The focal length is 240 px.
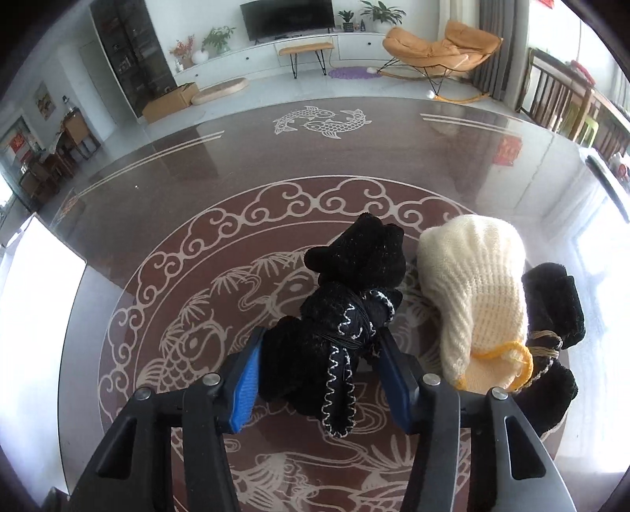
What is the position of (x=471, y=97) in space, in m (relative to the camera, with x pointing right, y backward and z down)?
(1.247, -1.306, -1.399)

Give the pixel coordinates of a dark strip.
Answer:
(606, 185)

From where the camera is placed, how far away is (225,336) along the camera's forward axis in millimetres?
146

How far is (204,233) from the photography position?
19.1 centimetres

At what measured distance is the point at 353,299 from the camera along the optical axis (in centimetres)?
11.1

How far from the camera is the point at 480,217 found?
0.393ft

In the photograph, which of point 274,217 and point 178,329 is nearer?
point 178,329

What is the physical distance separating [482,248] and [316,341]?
0.313 ft

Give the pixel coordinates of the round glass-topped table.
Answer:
(236, 177)

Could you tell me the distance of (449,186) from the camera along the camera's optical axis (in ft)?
0.618

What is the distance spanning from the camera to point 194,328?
150 mm

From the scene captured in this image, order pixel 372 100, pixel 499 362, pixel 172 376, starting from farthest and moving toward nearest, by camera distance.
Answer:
pixel 372 100 → pixel 172 376 → pixel 499 362

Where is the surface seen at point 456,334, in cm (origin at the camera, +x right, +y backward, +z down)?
(6.2, -9.3, 2.9)

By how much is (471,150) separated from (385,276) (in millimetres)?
223

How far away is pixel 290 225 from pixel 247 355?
0.373 ft

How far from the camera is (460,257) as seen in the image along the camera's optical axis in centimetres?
10.7

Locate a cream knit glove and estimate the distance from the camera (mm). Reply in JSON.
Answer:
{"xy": [480, 299], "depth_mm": 94}

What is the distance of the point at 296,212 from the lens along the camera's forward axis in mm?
188

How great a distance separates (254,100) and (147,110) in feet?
4.642

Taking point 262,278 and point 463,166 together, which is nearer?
point 262,278
